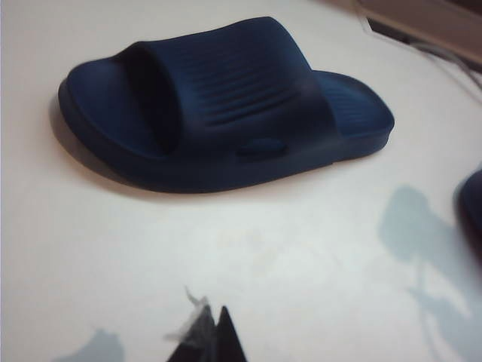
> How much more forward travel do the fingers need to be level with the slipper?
I'd say 5.3 in.
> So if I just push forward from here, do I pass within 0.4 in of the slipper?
nope
